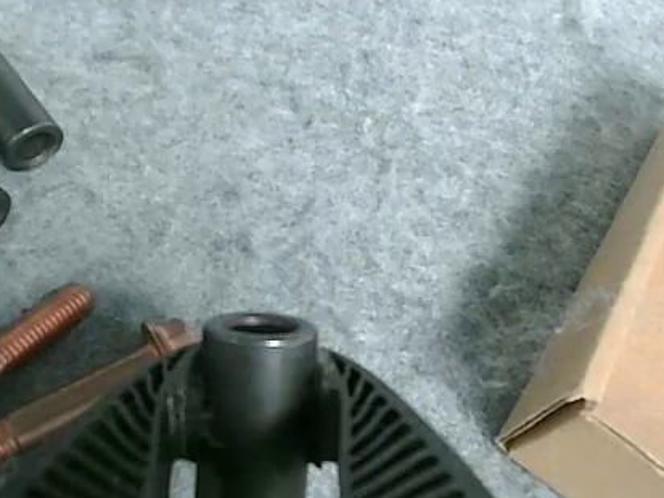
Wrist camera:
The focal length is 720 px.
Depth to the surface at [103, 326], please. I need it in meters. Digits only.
0.175
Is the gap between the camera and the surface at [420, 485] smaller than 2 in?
No
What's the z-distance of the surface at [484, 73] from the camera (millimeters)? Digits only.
258
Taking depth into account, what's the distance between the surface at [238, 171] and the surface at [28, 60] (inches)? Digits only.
2.8
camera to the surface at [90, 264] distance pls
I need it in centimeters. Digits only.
18.3
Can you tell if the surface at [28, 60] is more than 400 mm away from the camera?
No
